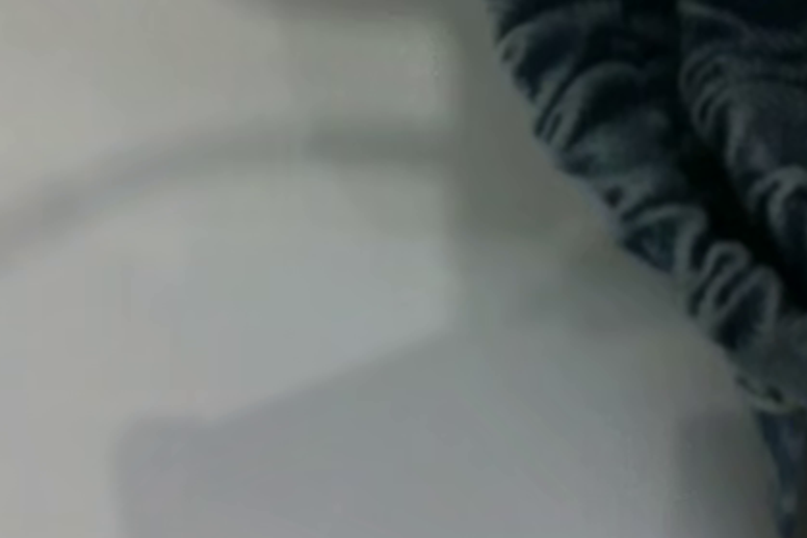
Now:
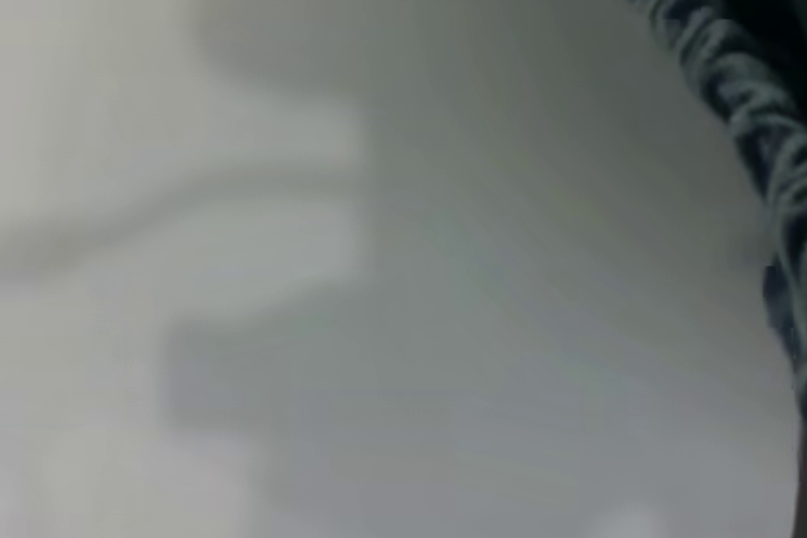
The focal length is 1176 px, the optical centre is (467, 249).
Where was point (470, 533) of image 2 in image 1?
out of view
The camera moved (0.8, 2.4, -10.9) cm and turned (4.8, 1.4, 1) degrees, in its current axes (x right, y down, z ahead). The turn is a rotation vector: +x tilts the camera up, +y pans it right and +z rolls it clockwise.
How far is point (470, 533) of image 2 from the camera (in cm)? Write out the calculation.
In image 1: out of view, so can't triangulate
Estimated depth ≈ 23.6 cm
